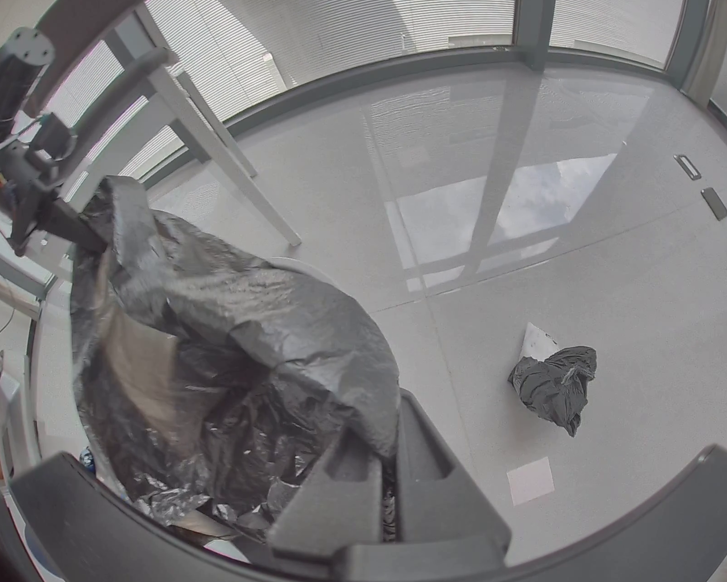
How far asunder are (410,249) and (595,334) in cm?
38.7

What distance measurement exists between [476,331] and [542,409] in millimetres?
178

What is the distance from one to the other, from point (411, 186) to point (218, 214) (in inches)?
23.03

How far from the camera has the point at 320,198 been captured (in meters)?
0.56

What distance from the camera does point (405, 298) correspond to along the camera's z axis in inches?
16.60

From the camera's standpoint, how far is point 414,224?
18.46 inches

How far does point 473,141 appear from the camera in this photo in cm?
50.8

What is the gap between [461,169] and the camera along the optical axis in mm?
487

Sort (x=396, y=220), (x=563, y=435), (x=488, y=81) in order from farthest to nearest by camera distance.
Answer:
(x=488, y=81)
(x=396, y=220)
(x=563, y=435)

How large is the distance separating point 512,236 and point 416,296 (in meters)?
0.23

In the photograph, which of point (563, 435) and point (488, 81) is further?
point (488, 81)

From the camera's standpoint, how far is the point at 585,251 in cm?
34.5

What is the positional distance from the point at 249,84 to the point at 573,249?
1.21 meters

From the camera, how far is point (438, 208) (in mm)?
467

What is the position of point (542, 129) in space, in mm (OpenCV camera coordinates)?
(514, -461, 468)

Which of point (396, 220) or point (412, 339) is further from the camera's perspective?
point (396, 220)

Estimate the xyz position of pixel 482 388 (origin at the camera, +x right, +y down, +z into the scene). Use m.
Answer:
(0.184, 0.159, 0.333)

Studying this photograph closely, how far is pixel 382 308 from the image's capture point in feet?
1.40

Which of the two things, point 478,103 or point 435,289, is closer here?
point 435,289

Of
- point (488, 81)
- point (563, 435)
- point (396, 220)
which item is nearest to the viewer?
point (563, 435)

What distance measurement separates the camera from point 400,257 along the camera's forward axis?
1.482 feet

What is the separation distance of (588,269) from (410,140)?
1.777 ft

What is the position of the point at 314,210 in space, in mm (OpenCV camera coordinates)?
(-123, -196, 554)
